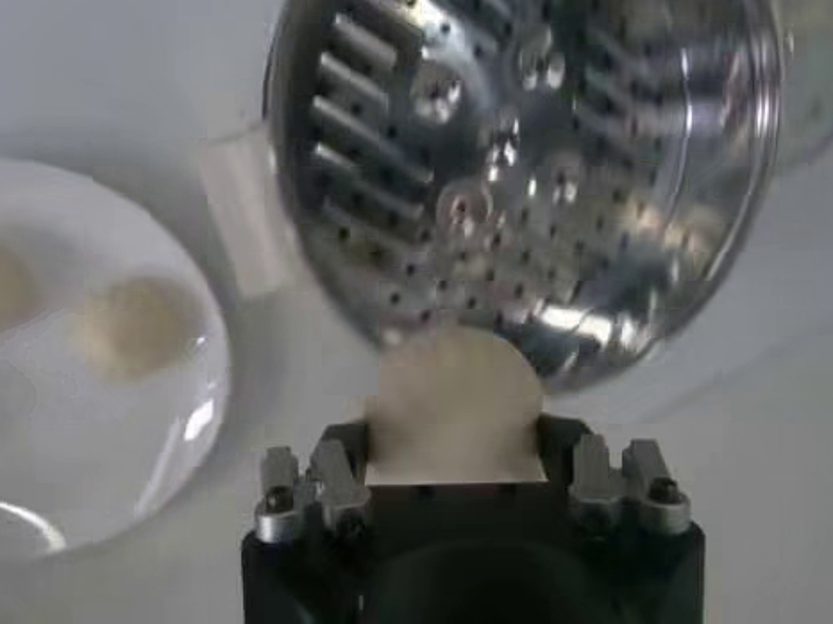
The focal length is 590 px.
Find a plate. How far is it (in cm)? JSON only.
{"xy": [79, 476], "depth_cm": 48.8}
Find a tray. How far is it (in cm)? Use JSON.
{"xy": [526, 147], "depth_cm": 38.8}
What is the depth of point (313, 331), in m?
0.528
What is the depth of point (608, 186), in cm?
41.3
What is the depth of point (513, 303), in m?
0.411
